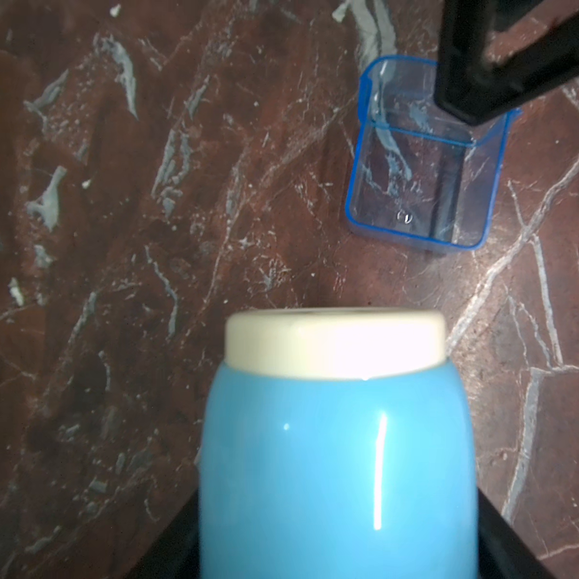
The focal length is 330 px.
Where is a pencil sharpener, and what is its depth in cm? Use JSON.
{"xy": [337, 451], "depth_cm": 5.1}
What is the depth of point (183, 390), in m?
0.13
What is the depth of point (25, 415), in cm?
13.3
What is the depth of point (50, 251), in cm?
13.8
